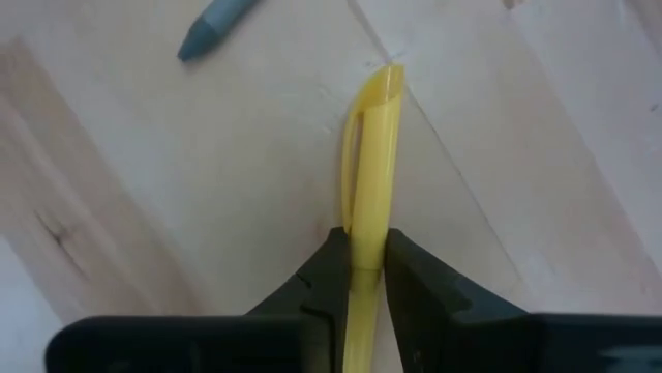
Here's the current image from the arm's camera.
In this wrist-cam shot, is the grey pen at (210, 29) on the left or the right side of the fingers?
left
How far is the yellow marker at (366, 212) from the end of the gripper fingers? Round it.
2 cm
